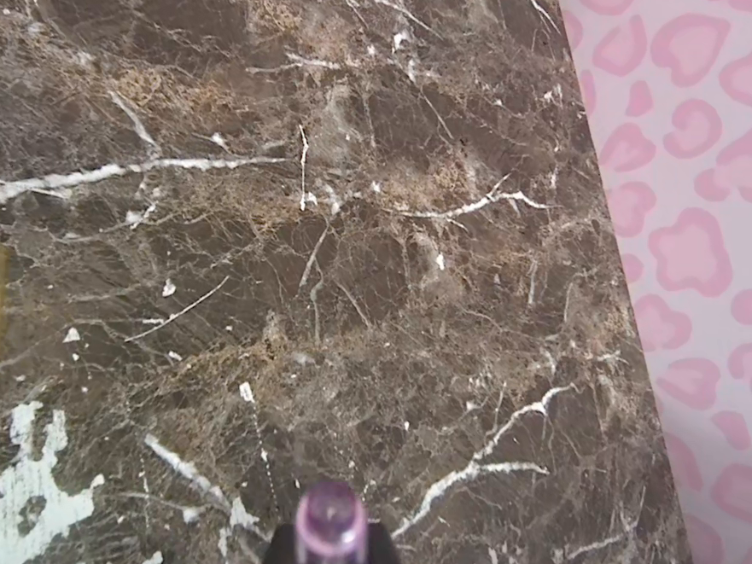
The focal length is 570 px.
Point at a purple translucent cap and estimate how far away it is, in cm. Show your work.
Position in the image: (333, 526)
Endpoints: (295, 519), (366, 519)
Span in the image = 366 - 295 = 71 px
Actual span ~ 1.1 cm
Distance from the camera = focal length * actual span / span in the image = 570 * 1.1 / 71 = 8.8 cm
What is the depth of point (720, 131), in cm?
60.4
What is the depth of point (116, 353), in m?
0.277
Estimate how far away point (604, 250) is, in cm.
60.1
